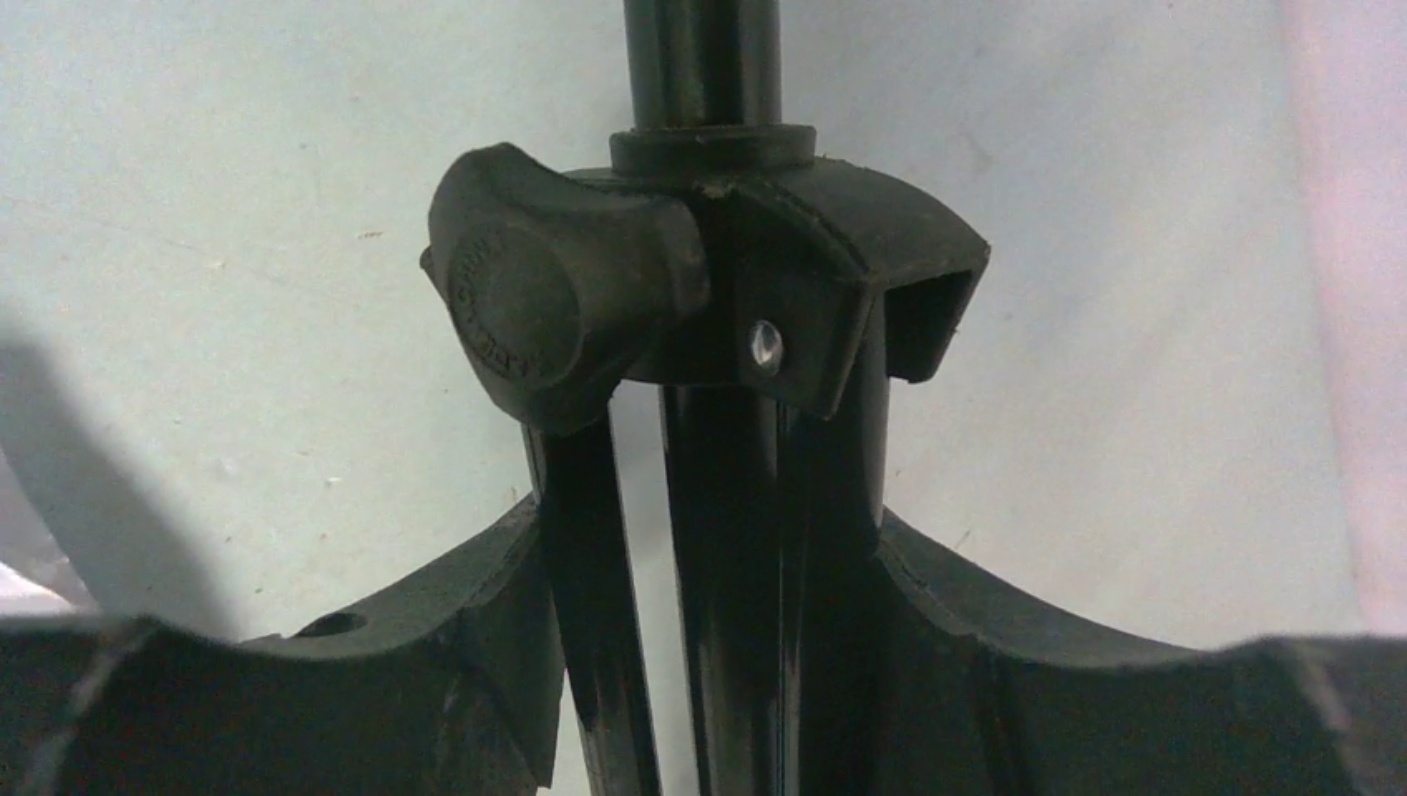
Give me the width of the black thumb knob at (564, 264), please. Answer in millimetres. approximately 28 millimetres
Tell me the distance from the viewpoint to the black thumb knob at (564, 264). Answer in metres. approximately 0.069 metres
